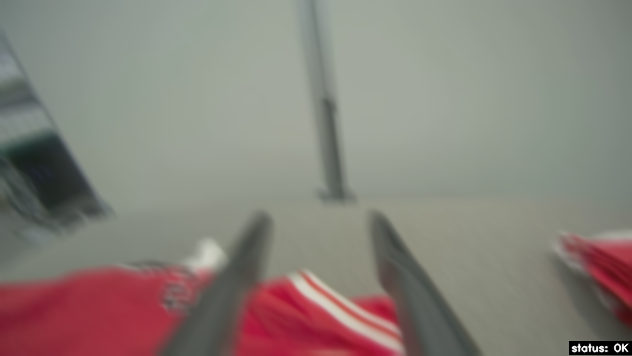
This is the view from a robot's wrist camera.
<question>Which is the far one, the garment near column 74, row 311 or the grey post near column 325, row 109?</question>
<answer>the grey post</answer>
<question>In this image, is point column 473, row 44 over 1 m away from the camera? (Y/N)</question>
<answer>N</answer>
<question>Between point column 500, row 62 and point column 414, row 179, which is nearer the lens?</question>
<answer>point column 500, row 62</answer>
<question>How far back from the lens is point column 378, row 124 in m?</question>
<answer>0.633 m</answer>
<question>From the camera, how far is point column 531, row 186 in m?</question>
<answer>0.617 m</answer>
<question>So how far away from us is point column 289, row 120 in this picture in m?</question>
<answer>0.685 m</answer>
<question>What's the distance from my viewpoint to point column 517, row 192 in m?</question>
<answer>0.633 m</answer>
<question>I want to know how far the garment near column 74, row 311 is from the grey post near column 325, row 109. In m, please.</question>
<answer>0.615 m</answer>
